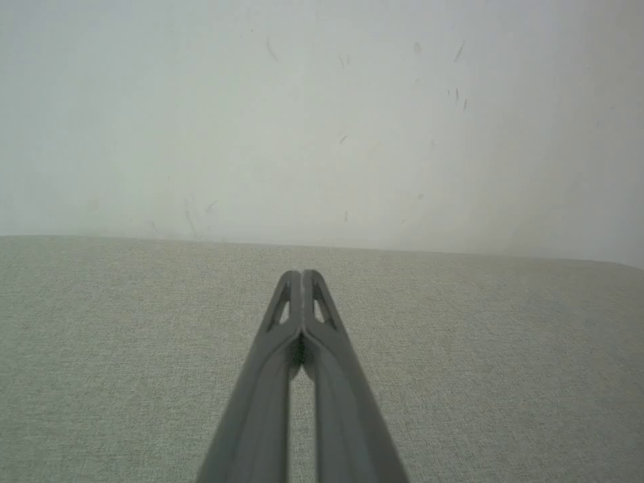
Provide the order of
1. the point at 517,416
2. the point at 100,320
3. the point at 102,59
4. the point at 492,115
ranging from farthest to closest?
the point at 492,115
the point at 102,59
the point at 100,320
the point at 517,416

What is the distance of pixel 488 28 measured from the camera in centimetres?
45.6

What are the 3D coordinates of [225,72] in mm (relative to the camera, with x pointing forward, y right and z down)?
(438, -132, -230)

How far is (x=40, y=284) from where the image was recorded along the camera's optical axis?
0.993 feet

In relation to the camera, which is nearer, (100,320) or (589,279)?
(100,320)

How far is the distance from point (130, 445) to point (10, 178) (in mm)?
504

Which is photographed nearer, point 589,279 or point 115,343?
point 115,343

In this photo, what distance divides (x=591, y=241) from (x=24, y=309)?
36.21 inches

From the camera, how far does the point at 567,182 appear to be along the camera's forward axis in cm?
60.7

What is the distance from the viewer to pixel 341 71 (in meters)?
0.458

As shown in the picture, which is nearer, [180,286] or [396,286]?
[180,286]

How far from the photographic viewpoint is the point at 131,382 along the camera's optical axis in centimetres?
21.7

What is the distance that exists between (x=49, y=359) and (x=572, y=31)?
737mm

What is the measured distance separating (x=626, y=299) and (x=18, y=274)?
0.708 metres

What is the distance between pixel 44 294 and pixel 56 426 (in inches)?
6.04

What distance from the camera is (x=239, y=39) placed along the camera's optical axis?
42.0 centimetres

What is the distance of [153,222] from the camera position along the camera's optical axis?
1.751 feet

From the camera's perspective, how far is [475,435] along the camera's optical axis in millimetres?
218

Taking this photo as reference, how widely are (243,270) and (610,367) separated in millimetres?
360

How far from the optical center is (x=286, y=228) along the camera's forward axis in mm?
573

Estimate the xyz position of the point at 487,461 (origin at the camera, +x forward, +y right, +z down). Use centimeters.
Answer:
(20.4, 10.2, 13.6)

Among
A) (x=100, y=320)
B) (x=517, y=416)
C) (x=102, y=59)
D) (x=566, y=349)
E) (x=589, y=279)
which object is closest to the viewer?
(x=517, y=416)

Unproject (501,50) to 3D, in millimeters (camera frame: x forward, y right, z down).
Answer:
(473, 262, -280)
